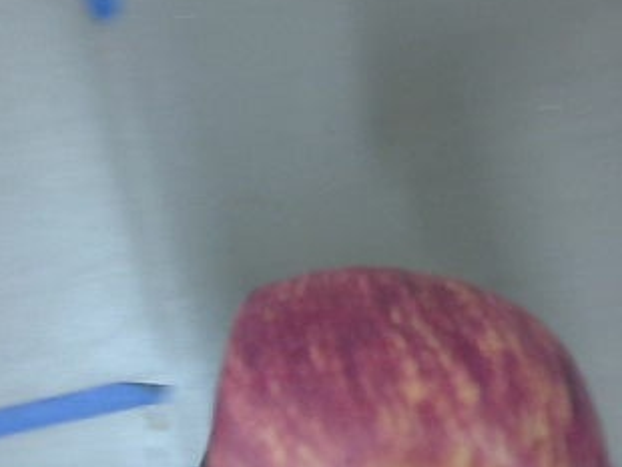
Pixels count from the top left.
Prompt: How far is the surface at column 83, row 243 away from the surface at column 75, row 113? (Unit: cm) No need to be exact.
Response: 4 cm

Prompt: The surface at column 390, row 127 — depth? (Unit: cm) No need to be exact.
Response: 29 cm

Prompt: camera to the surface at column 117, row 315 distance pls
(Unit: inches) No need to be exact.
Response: 12 in

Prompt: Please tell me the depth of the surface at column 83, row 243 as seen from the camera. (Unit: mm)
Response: 306 mm

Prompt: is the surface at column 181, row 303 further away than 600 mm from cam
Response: No

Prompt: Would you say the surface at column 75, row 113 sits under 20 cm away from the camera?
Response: No

